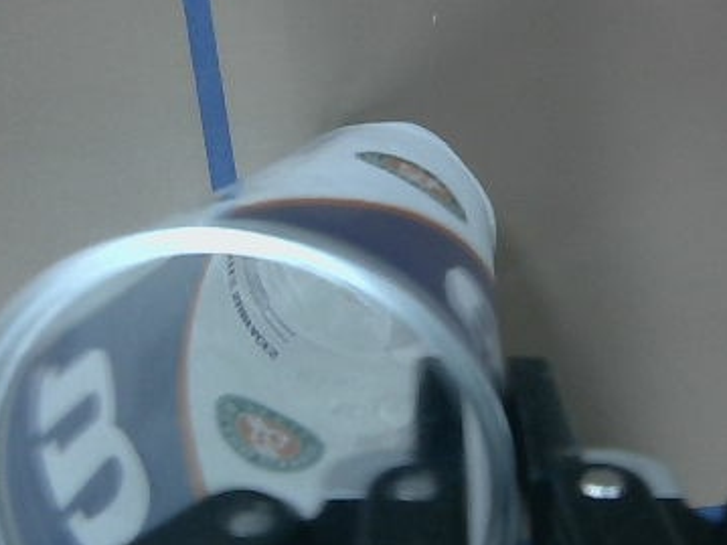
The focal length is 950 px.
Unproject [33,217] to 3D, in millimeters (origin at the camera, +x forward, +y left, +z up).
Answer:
(356, 122, 21)

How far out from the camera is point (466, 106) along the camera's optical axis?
1.091 feet

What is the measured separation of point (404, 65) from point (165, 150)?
9.2 cm

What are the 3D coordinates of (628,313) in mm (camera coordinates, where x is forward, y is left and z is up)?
(341, -96, -15)

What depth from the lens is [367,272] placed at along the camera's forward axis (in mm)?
149

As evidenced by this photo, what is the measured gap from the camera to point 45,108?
348 millimetres

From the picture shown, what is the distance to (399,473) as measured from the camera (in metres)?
0.123

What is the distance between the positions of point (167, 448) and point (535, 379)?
2.54 inches

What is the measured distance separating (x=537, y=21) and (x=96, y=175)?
169 millimetres

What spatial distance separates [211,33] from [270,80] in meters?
0.027

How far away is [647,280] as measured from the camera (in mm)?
338

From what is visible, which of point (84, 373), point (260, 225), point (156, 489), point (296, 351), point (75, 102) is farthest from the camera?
point (75, 102)

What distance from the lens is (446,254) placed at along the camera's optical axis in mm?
184

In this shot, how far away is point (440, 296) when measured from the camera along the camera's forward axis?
0.159 m

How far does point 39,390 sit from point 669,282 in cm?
23.2

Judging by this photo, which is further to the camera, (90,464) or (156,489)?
(90,464)

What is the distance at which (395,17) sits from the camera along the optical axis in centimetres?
32.9

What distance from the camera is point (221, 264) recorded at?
0.237 m

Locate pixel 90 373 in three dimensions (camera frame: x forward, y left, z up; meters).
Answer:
(0.193, 0.054, -0.020)

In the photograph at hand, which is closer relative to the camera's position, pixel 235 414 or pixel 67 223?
pixel 235 414

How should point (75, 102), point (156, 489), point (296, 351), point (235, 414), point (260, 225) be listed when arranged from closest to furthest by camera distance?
point (156, 489), point (260, 225), point (235, 414), point (296, 351), point (75, 102)

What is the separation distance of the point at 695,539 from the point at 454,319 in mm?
53

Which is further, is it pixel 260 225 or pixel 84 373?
pixel 84 373
